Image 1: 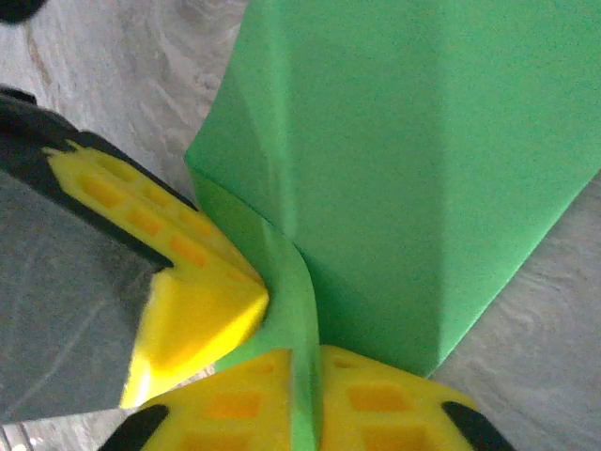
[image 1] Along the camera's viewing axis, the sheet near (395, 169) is 3 inches out.
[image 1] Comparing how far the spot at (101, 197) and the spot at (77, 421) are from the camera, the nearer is the spot at (101, 197).
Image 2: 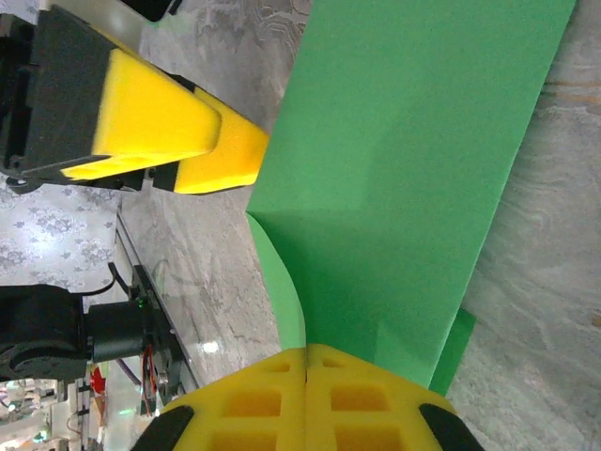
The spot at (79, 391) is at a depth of 46 inches.
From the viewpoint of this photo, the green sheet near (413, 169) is 4 inches away.
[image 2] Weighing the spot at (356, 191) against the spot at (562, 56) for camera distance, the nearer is the spot at (562, 56).
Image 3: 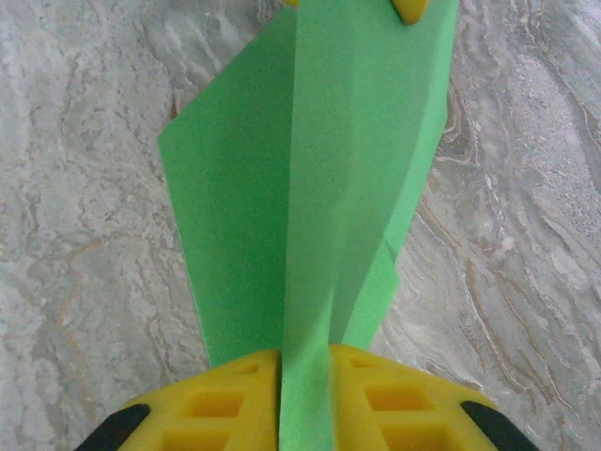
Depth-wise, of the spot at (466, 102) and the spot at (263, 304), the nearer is the spot at (263, 304).
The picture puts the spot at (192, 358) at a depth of 4 inches.
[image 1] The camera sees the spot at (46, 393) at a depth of 3 inches.
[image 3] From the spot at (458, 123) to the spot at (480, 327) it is 4 inches.
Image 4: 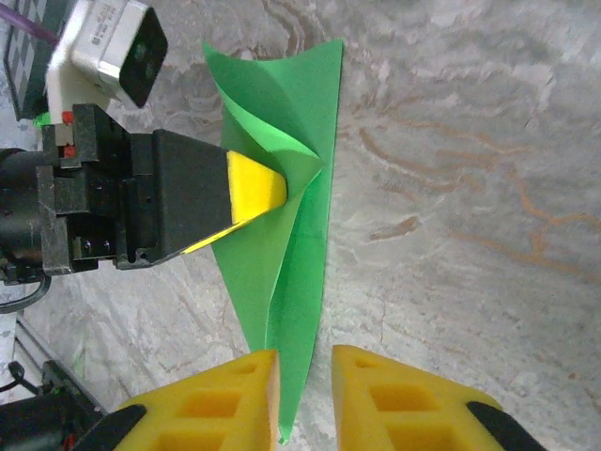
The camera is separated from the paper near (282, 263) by 8 inches.
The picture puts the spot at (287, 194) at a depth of 8 inches.
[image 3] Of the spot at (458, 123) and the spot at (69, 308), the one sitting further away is the spot at (458, 123).
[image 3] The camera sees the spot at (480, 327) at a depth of 6 inches.
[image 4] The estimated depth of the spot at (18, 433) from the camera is 14 inches.
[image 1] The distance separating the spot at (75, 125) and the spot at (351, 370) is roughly 7 inches.
